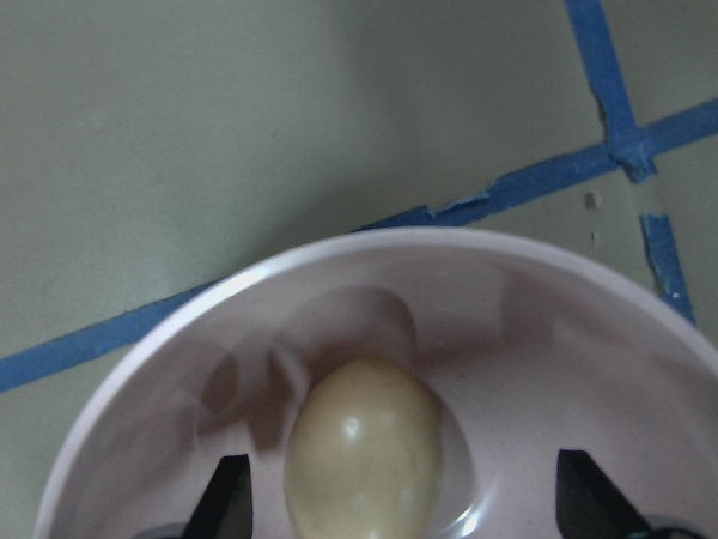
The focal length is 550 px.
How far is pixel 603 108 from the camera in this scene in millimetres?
163

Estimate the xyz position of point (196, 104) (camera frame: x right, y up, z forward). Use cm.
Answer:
(-4.6, 4.7, 15.9)

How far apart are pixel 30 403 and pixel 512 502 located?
0.494 feet

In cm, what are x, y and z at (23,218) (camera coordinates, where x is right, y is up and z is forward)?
(-9.9, 1.5, 16.2)

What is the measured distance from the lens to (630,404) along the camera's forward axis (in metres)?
0.13

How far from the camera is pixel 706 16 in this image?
0.16 m

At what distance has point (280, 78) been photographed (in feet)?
0.52

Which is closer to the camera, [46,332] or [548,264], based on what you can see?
[548,264]

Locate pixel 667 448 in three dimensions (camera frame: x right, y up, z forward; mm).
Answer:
(71, -41, 127)

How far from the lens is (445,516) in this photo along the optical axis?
16.9 centimetres

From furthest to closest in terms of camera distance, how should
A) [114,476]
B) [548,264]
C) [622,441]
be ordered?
[622,441] > [114,476] > [548,264]

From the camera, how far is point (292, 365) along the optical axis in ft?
0.52

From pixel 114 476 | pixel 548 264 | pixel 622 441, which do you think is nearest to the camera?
pixel 548 264

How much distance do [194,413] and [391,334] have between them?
57 millimetres

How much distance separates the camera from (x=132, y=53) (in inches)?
6.17

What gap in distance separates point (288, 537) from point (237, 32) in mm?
148

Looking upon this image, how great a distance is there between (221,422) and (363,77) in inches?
4.15

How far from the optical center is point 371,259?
0.445 feet

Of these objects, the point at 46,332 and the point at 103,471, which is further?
the point at 46,332

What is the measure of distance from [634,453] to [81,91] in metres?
0.18

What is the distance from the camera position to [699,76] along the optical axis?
0.533ft

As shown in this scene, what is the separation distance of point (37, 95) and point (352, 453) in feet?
0.43

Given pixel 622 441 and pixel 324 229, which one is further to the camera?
pixel 324 229
